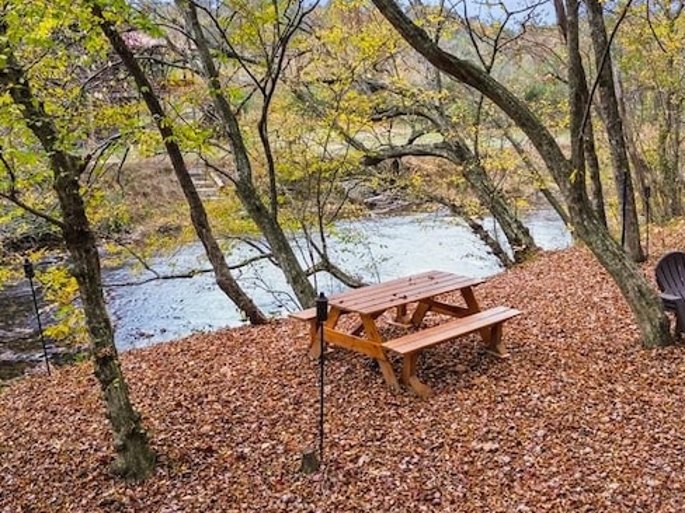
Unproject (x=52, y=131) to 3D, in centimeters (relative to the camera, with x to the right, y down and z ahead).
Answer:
(-161, -70, 341)

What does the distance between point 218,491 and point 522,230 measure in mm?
7972

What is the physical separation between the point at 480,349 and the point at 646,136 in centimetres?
983

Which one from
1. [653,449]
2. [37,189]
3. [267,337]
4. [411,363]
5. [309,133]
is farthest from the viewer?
[309,133]

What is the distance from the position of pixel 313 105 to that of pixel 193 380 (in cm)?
487

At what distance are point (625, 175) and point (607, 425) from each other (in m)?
4.09

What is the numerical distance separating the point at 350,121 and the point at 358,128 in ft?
0.95

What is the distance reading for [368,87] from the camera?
9.26 metres

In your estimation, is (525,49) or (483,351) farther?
(525,49)

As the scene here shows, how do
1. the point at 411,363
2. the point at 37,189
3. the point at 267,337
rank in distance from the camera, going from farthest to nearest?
the point at 37,189
the point at 267,337
the point at 411,363

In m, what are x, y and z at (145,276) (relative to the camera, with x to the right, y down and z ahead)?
(-4.43, 0.45, 13.81)

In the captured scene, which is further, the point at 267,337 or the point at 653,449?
the point at 267,337

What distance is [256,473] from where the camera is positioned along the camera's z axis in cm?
356

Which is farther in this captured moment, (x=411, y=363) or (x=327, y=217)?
(x=327, y=217)

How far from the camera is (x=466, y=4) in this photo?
7.93 metres

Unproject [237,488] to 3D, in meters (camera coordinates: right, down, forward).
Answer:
(-0.58, 1.30, 3.44)

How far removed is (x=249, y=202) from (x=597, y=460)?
5.08 m

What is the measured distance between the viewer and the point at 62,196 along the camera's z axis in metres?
3.41

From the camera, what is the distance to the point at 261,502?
10.8 ft

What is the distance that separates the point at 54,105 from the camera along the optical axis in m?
4.09

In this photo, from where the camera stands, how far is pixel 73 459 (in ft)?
13.3

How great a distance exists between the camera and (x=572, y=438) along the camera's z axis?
3425 millimetres

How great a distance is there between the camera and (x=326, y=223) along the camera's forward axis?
32.4ft
